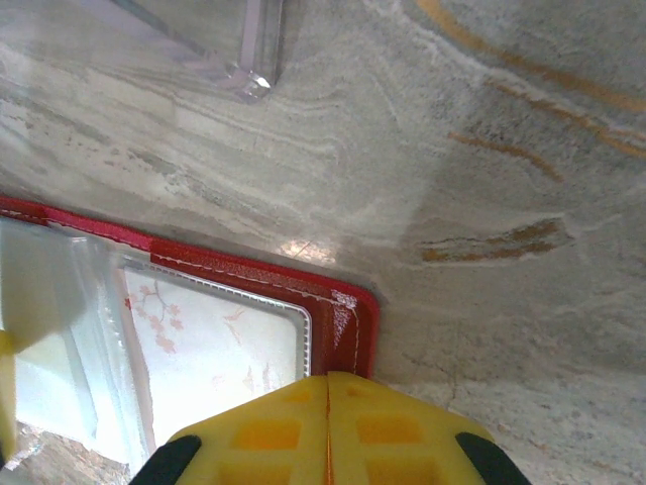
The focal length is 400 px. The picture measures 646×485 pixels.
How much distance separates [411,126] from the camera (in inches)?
2.60

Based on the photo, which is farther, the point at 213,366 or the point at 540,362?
the point at 213,366

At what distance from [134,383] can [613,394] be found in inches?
4.84

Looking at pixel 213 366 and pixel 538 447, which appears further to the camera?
pixel 213 366

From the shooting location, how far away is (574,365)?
2.81 inches

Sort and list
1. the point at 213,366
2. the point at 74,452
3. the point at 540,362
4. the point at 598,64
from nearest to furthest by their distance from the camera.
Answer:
the point at 598,64
the point at 540,362
the point at 213,366
the point at 74,452

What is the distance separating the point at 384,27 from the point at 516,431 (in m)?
0.082

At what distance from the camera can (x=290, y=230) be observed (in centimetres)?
8.4

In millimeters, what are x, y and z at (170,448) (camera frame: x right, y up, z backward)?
(-24, -32, -61)

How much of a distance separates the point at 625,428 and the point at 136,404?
128 millimetres

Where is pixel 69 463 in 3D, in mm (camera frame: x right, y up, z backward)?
(-126, -108, -192)

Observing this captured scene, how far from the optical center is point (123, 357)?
0.387ft

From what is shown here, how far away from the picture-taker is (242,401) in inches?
4.14

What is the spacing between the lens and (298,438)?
0.064 metres

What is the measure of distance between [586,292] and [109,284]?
112 millimetres

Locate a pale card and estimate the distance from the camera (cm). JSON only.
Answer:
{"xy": [217, 344], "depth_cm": 10.1}

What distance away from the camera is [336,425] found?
0.066 metres

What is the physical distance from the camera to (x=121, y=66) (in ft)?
0.277
